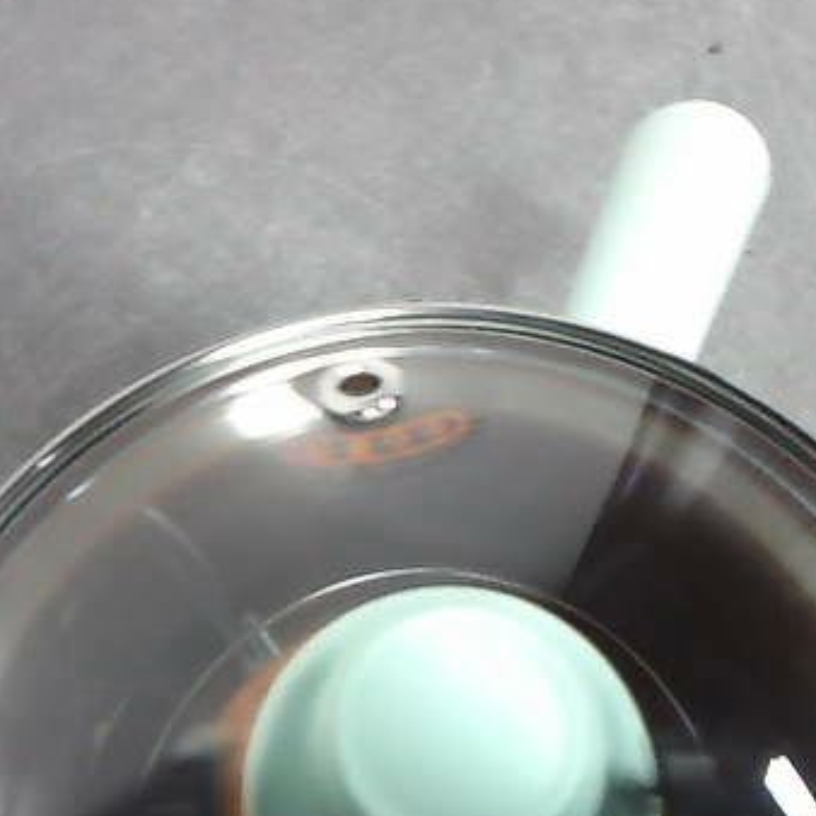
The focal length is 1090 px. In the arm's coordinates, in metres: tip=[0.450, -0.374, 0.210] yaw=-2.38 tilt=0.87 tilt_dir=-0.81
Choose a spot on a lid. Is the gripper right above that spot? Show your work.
Lid: pixel (312, 469)
Going straight down, the gripper lands at: (449, 768)
Gap right in the image ≈ -0.022 m
Gap up in the image ≈ 0.060 m
Image right, in the arm's axes = (cos(yaw), sin(yaw)) = (cos(-2.38), sin(-2.38)) = (-0.724, -0.690)
Image up, in the arm's axes = (-sin(yaw), cos(yaw)) = (0.690, -0.724)
Move = gap right * image right + gap up * image up = -0.022 * (-0.724, -0.690) + 0.060 * (0.690, -0.724) = (0.057, -0.028) m
Goal = tip + move = (0.450, -0.374) + (0.057, -0.028) = (0.507, -0.402) m
Distance to move = sqrt(0.057^2 + (-0.028)^2) = 0.064 m
Lined up (within 0.02 m)? 0.064 >= 0.02, so no
